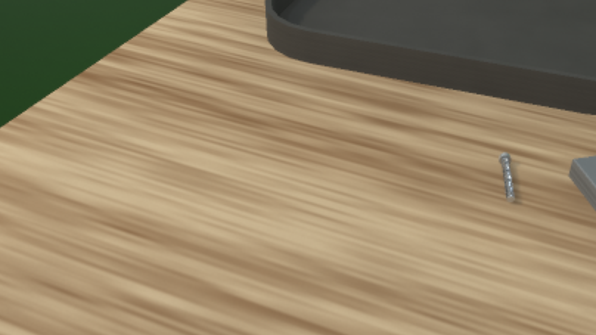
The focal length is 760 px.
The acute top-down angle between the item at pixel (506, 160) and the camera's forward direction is 9 deg.
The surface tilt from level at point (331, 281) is 0 deg.
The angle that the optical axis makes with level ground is 36 deg.
